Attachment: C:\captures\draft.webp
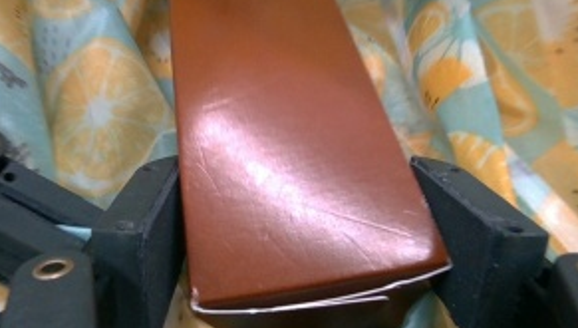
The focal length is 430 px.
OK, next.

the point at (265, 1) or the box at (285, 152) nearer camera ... The box at (285, 152).
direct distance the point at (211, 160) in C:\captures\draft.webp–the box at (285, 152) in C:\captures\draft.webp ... 15 mm.
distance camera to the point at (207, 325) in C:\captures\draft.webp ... 73 mm.
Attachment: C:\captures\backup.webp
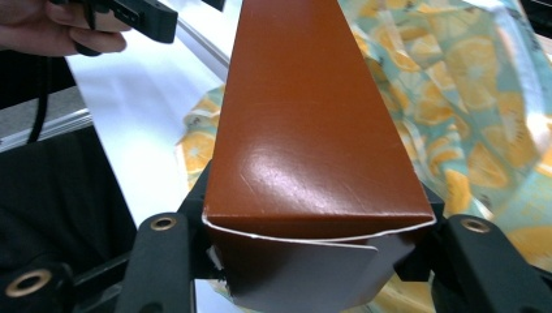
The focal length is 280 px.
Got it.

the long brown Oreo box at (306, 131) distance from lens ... 82 mm.
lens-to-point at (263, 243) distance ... 66 mm.
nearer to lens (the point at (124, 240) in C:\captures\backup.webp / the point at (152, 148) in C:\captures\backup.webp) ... The point at (152, 148) in C:\captures\backup.webp.
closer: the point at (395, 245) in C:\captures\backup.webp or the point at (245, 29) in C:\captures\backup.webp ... The point at (395, 245) in C:\captures\backup.webp.
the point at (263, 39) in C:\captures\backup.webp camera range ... 123 mm.
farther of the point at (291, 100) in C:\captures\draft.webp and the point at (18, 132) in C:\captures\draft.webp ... The point at (18, 132) in C:\captures\draft.webp.
